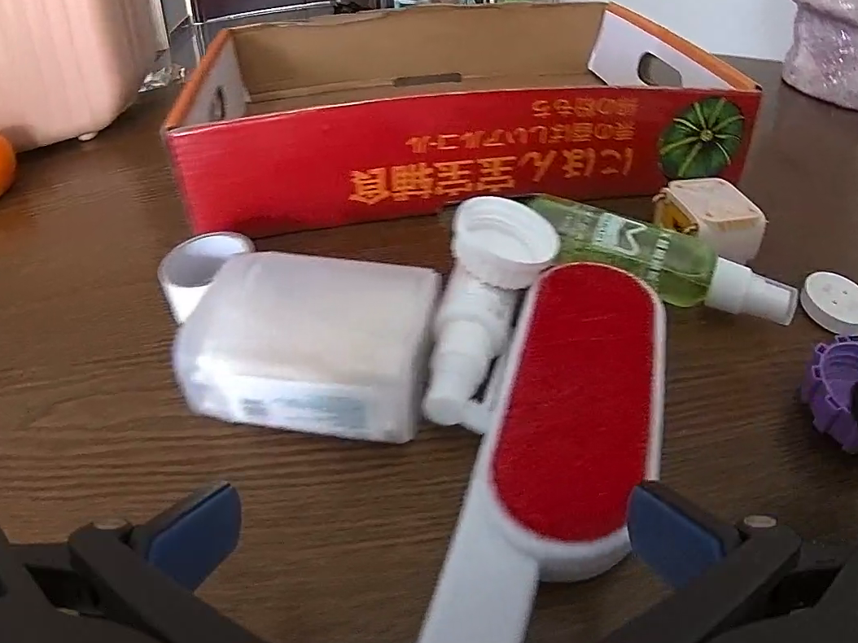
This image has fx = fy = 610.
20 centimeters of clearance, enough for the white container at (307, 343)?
Yes
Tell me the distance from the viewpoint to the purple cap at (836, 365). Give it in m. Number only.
0.208
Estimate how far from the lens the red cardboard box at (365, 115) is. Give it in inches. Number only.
10.6
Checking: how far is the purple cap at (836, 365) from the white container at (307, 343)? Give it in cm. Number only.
20.5
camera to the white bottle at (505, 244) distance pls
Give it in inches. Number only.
9.0
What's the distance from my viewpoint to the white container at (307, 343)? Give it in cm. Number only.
19.8
